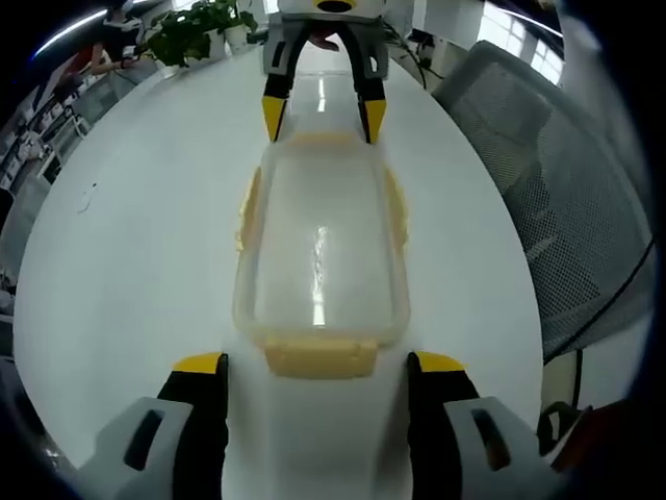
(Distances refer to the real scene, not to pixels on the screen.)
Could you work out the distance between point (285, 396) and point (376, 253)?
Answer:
Close to 10.9 cm.
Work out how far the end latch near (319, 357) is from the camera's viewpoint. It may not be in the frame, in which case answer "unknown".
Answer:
Around 11.1 cm.
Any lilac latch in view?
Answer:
no
